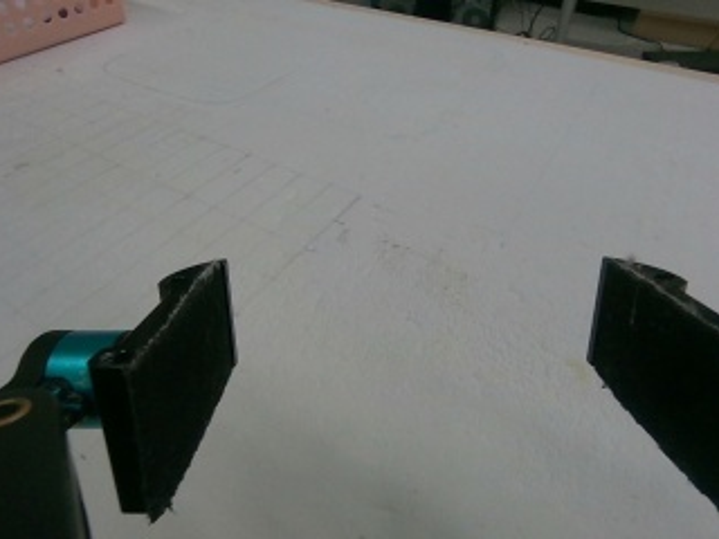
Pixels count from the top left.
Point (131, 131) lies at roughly 31 cm from the camera.
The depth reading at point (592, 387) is 17 cm.
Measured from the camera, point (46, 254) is 23 cm away.
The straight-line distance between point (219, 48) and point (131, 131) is 15 cm.
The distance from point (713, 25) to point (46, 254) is 247 cm.
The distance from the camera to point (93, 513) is 15 cm.
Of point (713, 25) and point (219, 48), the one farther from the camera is point (713, 25).
